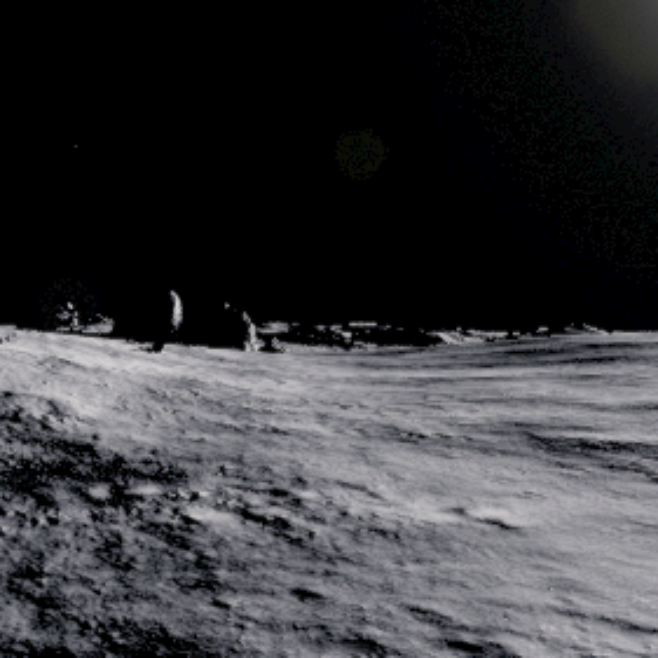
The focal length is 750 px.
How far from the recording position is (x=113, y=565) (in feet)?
48.6

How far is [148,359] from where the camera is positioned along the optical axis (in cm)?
6881

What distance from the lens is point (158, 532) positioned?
17.0m

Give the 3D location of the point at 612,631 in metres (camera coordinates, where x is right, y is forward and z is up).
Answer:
(3.66, 11.31, -3.94)

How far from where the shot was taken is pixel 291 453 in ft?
86.8

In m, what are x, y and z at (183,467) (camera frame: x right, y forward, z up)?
(-4.76, 24.20, -4.32)

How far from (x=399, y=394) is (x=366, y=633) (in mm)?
38356

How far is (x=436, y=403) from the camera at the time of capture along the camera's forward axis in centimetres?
4266

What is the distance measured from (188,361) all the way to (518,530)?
60434 mm

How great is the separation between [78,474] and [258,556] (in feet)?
33.1

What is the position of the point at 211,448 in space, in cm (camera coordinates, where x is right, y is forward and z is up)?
(-435, 2722, -418)

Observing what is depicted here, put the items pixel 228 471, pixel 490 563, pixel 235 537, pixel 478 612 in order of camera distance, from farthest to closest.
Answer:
pixel 228 471, pixel 235 537, pixel 490 563, pixel 478 612

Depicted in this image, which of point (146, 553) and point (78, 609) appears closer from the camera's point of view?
point (78, 609)

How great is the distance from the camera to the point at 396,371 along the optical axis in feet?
268

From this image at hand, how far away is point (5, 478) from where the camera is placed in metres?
22.5

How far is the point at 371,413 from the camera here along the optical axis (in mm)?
37644

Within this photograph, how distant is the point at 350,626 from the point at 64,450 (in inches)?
702

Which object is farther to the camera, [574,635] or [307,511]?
[307,511]

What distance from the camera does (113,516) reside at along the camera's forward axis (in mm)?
18432

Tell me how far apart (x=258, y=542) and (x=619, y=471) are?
12.6 meters

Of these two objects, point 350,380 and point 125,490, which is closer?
point 125,490

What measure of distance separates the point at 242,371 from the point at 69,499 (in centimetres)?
5031

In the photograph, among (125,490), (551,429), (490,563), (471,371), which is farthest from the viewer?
(471,371)
